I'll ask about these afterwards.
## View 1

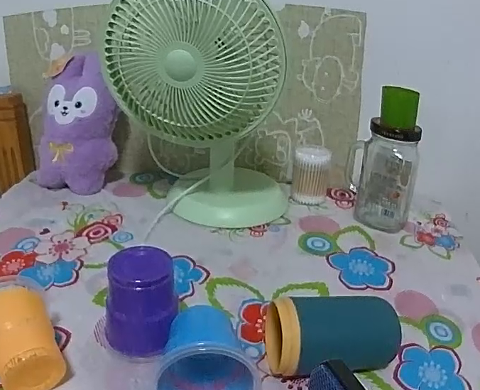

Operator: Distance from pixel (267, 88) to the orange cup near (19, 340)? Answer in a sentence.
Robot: I'd say 0.353 meters.
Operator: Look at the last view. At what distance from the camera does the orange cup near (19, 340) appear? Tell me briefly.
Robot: Looks like 0.276 meters.
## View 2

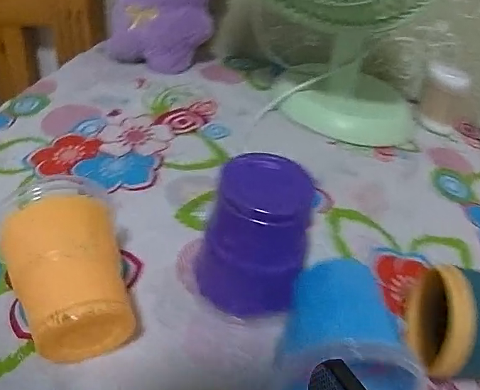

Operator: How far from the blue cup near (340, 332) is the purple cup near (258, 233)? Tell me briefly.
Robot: Roughly 0.065 meters.
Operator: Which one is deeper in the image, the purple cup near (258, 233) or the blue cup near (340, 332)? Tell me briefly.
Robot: Farther: the purple cup
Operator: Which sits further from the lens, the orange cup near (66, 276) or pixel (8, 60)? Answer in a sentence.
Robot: Pixel (8, 60) sits farther back.
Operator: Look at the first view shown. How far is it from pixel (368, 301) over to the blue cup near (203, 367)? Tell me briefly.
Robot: 0.149 meters
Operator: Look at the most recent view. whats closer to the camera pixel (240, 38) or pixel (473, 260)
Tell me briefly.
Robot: Pixel (473, 260), I think.
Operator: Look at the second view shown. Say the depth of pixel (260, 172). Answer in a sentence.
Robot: It's roughly 0.230 meters from the lens.
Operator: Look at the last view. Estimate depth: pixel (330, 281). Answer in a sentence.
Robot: It's 0.215 meters away.
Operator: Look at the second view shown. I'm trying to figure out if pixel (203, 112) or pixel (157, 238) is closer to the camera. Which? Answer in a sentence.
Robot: Pixel (157, 238) is the nearer one.
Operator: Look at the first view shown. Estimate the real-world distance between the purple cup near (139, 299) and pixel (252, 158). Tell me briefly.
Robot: Around 0.427 meters, point to point.
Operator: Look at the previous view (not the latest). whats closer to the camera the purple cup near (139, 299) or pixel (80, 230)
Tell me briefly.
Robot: The purple cup near (139, 299), I think.
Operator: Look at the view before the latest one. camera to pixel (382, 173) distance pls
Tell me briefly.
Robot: 0.560 meters.
